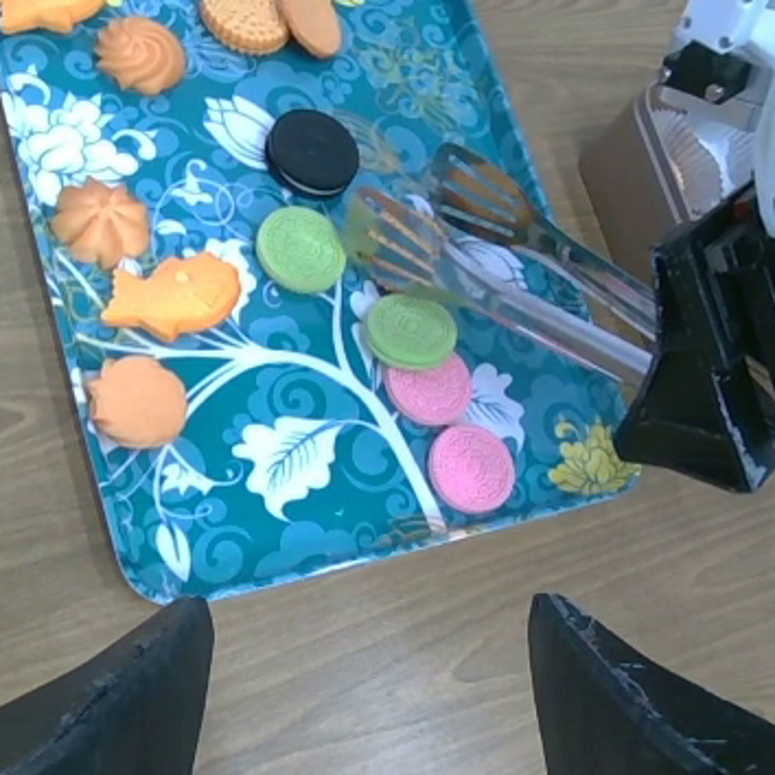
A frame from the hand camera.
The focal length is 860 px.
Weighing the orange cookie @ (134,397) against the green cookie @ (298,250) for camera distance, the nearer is the orange cookie.
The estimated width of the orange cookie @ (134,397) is 4 centimeters.
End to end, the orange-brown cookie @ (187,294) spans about 6 centimeters.
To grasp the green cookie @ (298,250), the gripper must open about 4 centimeters.
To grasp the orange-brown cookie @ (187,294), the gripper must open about 3 centimeters.
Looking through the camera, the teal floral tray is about 38 centimeters away.
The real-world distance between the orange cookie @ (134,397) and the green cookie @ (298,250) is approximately 12 centimeters.
